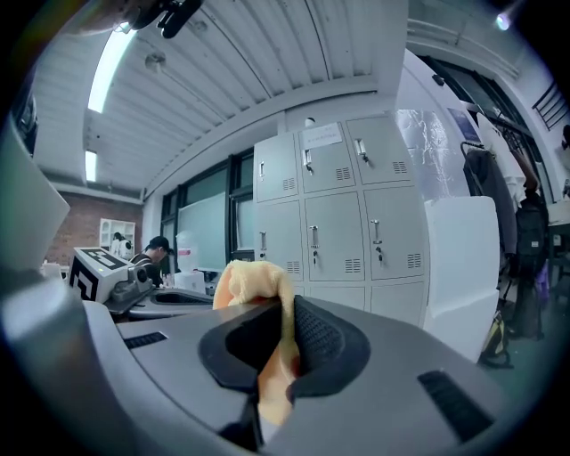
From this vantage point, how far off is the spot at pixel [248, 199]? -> ~1868 millimetres
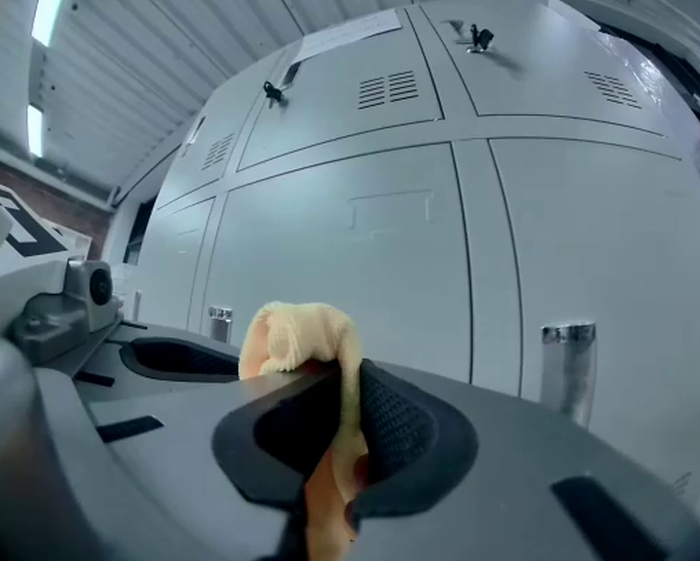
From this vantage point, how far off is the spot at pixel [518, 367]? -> ~102 millimetres
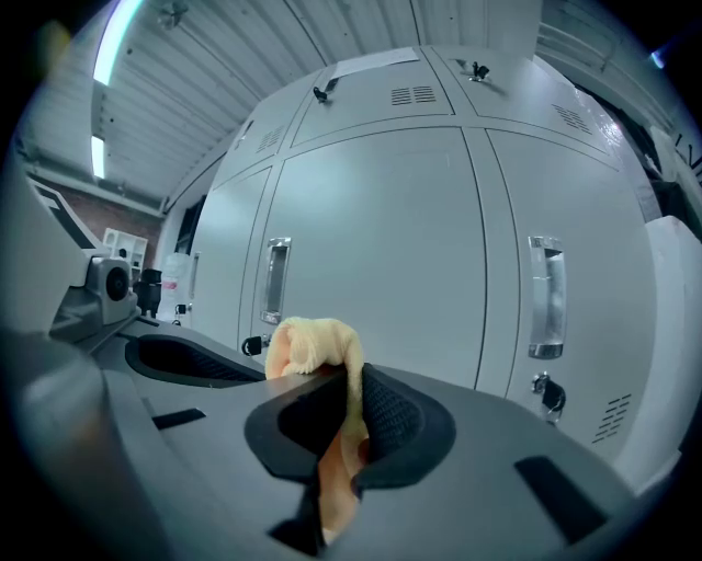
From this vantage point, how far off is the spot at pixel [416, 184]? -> ~146 millimetres
